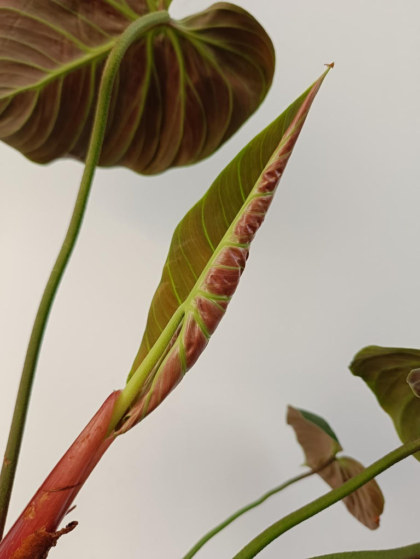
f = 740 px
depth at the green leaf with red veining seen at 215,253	0.315 m
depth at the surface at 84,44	0.382 m
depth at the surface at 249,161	0.326 m
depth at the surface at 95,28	0.381 m
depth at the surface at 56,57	0.379 m
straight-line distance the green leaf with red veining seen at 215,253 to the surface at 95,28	0.148 m
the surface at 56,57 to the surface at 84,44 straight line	0.016 m
